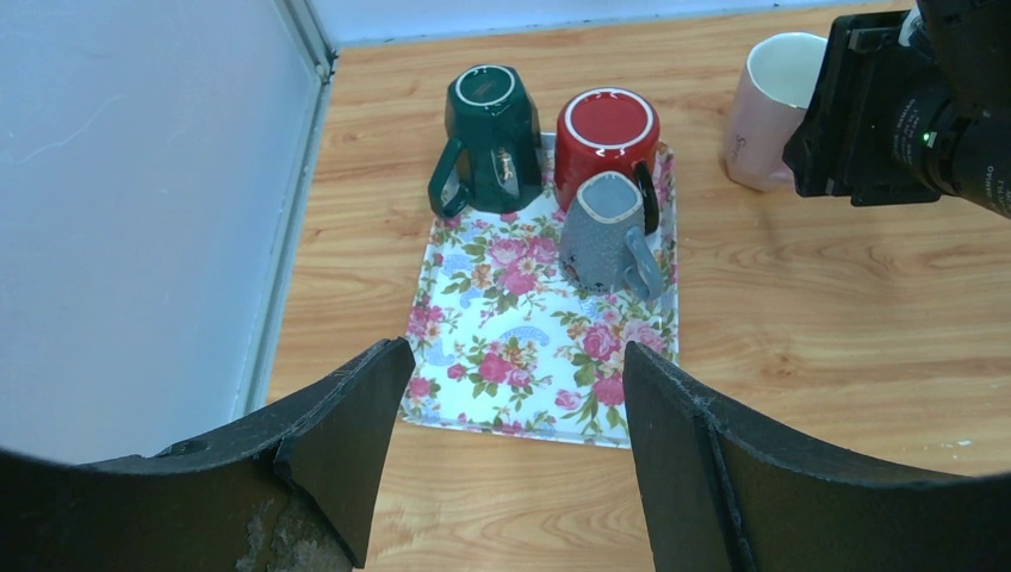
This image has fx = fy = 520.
Q1. Pushed sideways the short way to the frame's border, which border does the pale pink mug at column 777, row 82 hit, left or right?
A1. Right.

Q2. Splitting the image down the middle and listing items per half, on which half's list, right or left, does the pale pink mug at column 777, row 82 not appear?
A2. Left.

